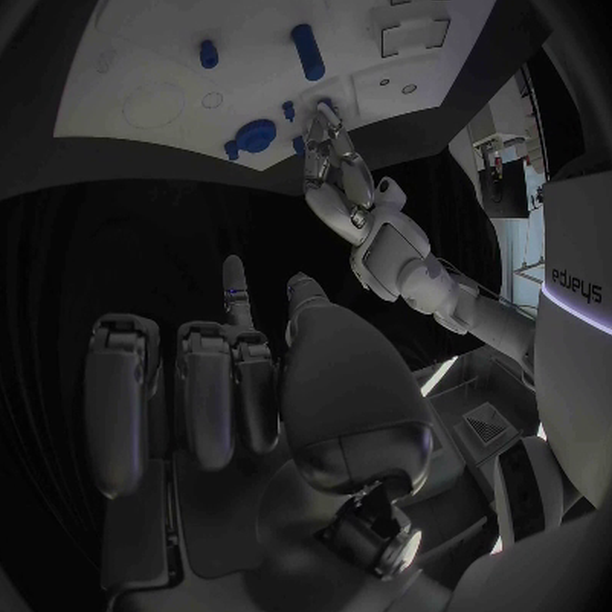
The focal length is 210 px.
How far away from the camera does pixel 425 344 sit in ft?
4.07

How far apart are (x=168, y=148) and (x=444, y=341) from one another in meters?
1.59

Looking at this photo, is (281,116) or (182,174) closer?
(281,116)

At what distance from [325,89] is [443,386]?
3.03 meters

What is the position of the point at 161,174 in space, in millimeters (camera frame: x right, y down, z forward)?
(-234, -177, 255)

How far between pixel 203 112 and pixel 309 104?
5.33 inches

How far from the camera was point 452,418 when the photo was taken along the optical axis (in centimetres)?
214.1

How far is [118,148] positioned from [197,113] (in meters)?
0.10

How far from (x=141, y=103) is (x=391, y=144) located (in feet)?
1.83

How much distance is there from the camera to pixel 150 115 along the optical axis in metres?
0.13

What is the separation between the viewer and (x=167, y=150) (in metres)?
0.20

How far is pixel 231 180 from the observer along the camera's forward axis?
428mm

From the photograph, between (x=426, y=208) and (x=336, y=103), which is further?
(x=426, y=208)

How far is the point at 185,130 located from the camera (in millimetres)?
185

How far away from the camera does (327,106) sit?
0.734 ft

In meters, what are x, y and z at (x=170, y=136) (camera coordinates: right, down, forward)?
(-0.160, -0.169, 0.179)

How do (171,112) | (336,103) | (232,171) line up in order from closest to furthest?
(171,112)
(336,103)
(232,171)

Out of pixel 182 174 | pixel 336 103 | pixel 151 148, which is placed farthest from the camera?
pixel 182 174

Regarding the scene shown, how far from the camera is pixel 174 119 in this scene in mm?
158

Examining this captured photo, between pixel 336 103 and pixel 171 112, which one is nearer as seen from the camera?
pixel 171 112

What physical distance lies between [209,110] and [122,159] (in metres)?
0.13

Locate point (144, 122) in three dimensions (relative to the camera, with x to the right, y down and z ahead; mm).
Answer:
(-162, -156, 135)

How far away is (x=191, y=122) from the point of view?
0.582ft
